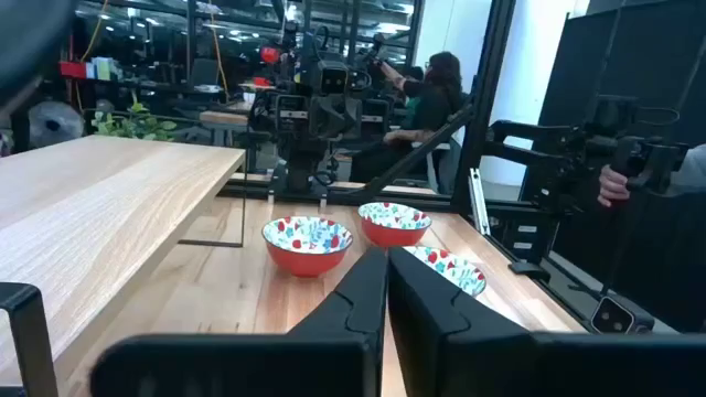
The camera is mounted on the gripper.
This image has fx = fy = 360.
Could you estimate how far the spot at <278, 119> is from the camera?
Looks like 55.4 cm.

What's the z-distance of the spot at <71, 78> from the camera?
Depth: 371.3 cm.

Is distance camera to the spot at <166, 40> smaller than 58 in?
no

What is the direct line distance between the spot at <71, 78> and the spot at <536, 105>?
Estimated: 465.7 cm.

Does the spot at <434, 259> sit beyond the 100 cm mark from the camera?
no

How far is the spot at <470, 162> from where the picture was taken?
Close to 78.4 cm.

